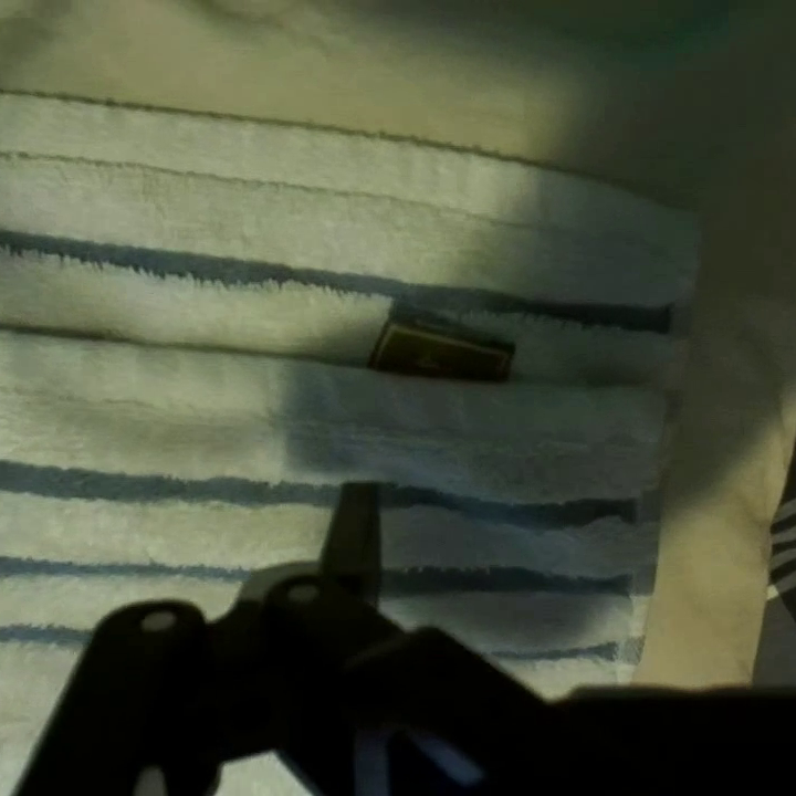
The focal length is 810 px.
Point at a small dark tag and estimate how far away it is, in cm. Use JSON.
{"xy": [428, 346], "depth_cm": 19.9}
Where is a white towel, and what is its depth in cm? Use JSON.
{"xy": [70, 294], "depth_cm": 19.6}
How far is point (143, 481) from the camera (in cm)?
20.1
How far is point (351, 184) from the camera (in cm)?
19.2
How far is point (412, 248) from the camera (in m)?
0.195
